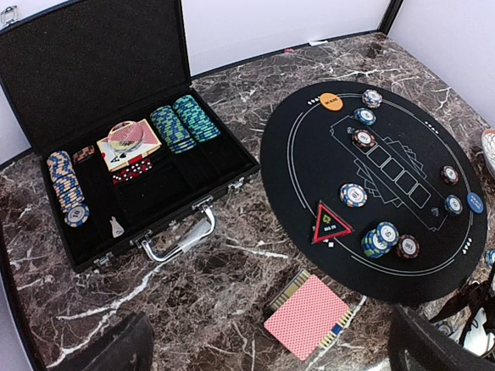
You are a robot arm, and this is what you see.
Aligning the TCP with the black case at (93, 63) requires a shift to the left.
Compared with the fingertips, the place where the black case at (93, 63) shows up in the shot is higher.
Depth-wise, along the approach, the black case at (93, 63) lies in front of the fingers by 33.0 centimetres.
